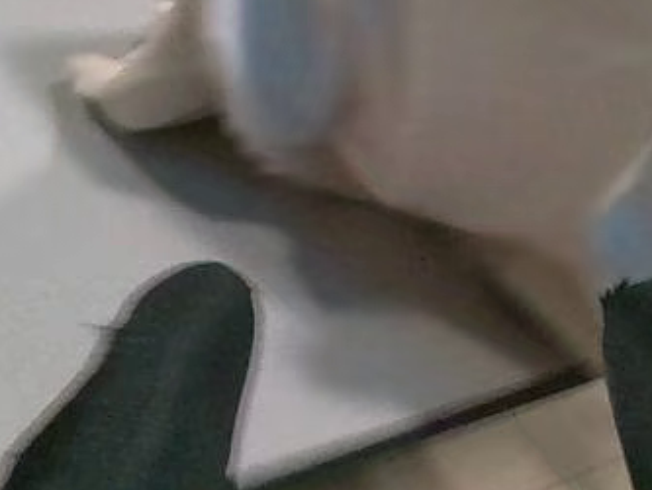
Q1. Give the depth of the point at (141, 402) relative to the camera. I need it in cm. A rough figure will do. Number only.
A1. 7

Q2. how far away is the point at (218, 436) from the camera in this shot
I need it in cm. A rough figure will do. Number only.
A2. 8

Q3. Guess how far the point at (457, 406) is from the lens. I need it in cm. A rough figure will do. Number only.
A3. 25

